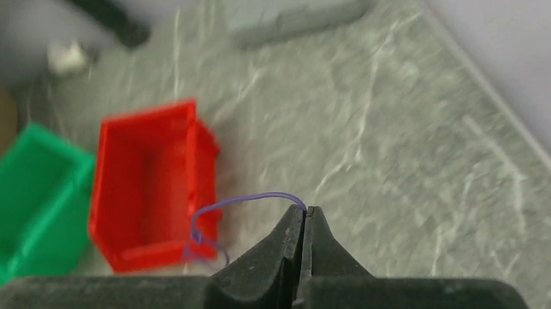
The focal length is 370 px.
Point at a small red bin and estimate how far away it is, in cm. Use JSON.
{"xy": [157, 146], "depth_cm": 49.7}
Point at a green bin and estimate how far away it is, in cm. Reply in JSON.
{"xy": [18, 223], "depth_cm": 47.9}
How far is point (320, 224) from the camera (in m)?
0.119
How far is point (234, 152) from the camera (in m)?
0.490
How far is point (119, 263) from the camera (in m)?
0.406
